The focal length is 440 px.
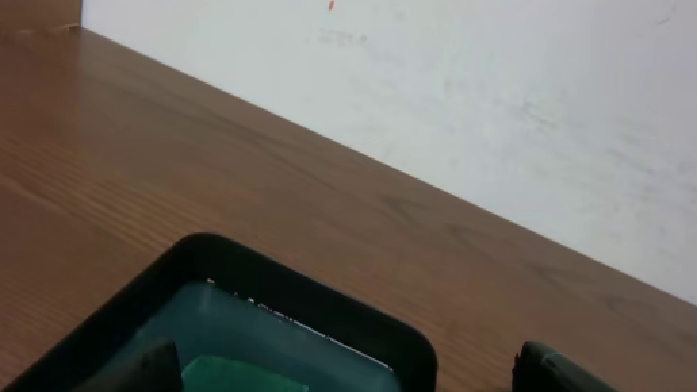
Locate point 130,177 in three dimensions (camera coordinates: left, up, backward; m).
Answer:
(0.194, 0.016, -0.390)

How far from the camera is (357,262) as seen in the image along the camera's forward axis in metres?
0.41

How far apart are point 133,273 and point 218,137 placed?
9.42 inches

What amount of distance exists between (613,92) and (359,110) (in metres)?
0.31

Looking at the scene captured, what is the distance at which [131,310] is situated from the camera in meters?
0.26

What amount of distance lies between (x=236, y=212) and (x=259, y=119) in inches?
8.64

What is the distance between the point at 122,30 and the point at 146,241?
0.42 meters

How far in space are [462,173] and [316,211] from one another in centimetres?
24.0

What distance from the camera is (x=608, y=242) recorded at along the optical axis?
593mm

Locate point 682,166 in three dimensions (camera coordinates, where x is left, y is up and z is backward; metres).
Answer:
(-0.409, 0.036, -0.533)

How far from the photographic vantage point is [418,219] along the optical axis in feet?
1.70

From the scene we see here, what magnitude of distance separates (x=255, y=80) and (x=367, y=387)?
44.4 centimetres

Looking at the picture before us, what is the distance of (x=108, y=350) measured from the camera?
9.63 inches

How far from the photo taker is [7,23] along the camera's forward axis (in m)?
0.53

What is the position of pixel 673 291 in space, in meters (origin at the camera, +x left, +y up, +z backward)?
(-0.453, -0.133, -0.602)

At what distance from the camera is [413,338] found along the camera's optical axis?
0.960 feet

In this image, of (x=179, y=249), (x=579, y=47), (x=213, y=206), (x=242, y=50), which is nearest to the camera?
(x=179, y=249)

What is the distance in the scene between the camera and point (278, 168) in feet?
1.64

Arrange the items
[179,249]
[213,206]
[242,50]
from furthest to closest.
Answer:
[242,50], [213,206], [179,249]

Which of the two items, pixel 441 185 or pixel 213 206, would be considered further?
pixel 441 185

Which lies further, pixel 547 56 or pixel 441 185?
pixel 441 185

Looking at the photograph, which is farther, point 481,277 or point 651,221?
point 651,221

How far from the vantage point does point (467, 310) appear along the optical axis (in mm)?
407
